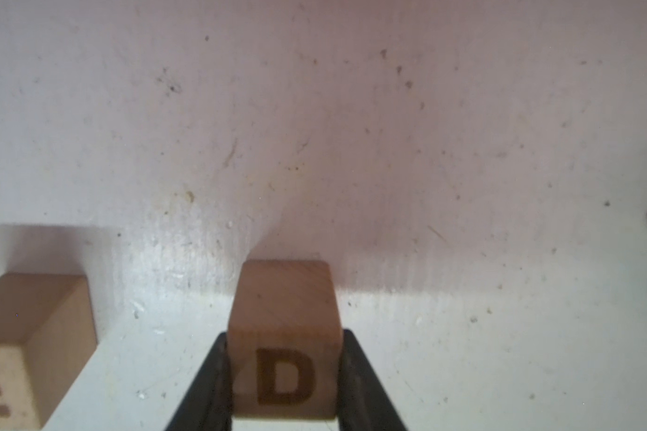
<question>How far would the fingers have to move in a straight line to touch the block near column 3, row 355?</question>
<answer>0.080 meters, roughly.</answer>
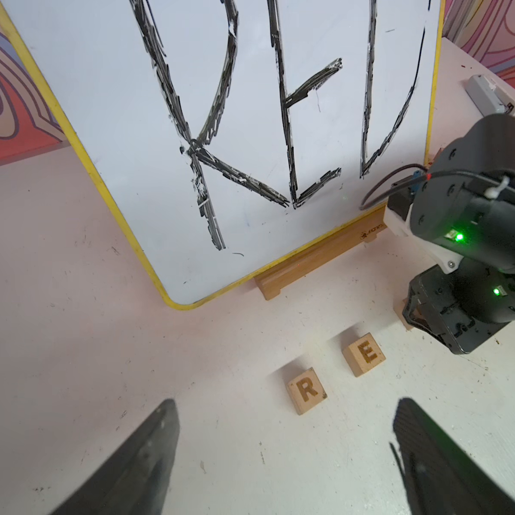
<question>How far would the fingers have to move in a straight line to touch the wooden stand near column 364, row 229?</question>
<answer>0.281 meters, roughly.</answer>
